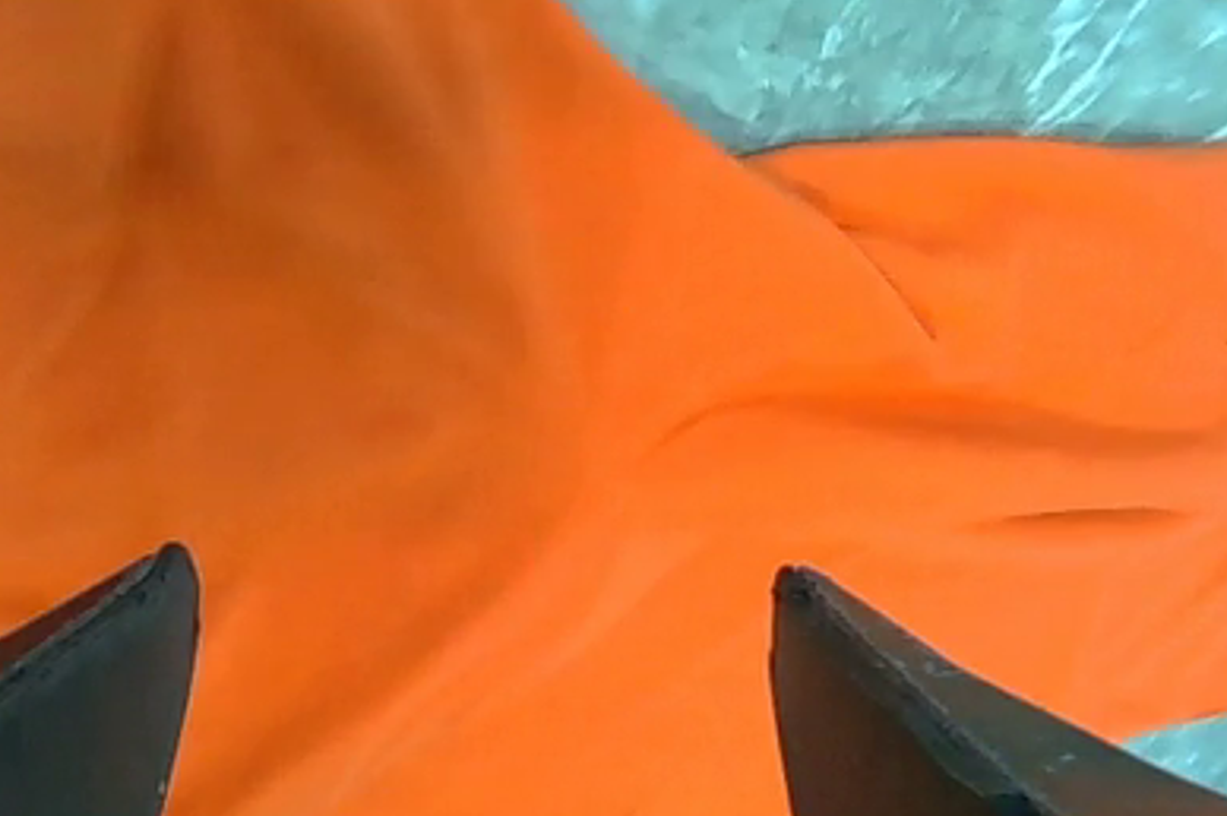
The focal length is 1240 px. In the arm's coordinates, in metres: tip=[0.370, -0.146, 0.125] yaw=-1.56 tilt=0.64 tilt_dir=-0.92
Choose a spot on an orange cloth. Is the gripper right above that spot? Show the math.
Orange cloth: pixel (333, 276)
Where the gripper would land: (208, 288)
Error right in the image ≈ 0.023 m
Error up in the image ≈ -0.001 m
Image right, in the arm's axes = (cos(yaw), sin(yaw)) = (cos(-1.56), sin(-1.56)) = (0.011, -1.000)
Image up, in the arm's axes = (-sin(yaw), cos(yaw)) = (1.000, 0.011)
Move = error right × image right + error up × image up = 0.023 × (0.011, -1.000) + (-0.001) × (1.000, 0.011) = (-0.001, -0.023) m
Target = tip + move = (0.370, -0.146) + (-0.001, -0.023) = (0.369, -0.169) m
Distance to move = √((-0.001)² + (-0.023)²) = 0.023 m
Lined up (within 0.02 m)? 0.023 ≥ 0.02, so no
